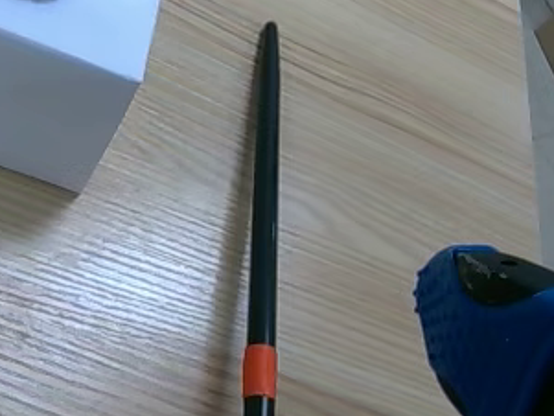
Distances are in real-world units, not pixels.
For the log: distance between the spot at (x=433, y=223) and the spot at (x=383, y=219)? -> Straight line: 3.2 centimetres.
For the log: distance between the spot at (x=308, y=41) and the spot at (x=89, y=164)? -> Straight line: 17.5 centimetres.
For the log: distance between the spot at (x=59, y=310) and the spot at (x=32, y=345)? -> Straight line: 1.7 centimetres.
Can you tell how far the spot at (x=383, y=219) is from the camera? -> That's 36.5 centimetres.
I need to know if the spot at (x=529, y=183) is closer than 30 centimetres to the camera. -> No
